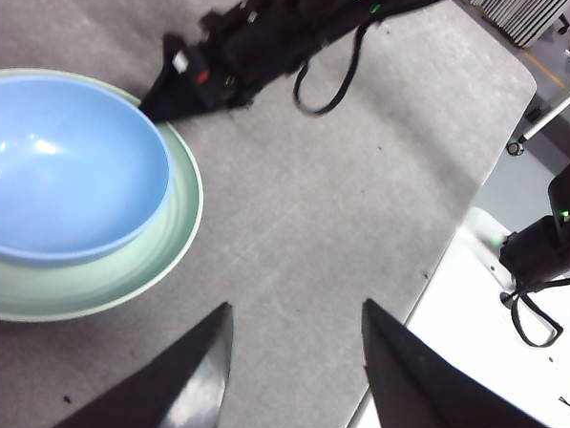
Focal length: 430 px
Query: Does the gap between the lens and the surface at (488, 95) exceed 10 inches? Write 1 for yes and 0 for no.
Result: 1
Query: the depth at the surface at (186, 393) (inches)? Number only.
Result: 3.4
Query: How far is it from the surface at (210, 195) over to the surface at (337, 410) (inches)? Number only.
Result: 7.8
